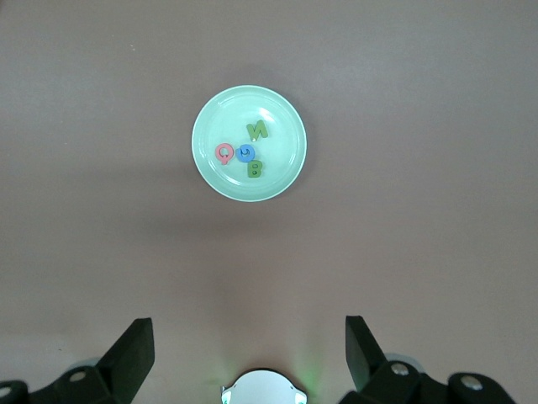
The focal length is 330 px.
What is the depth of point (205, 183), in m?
0.60
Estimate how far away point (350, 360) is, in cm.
13.5
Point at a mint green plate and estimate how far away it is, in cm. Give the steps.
Position in the image: (239, 107)
Edges: (249, 85), (249, 201)
Apparent span = 201 - 85 = 116 px
Actual span ≈ 19.8 cm
Distance = focal length · actual span / apparent span = 330 · 19.8 / 116 = 56.3 cm
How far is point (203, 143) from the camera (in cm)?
57.5
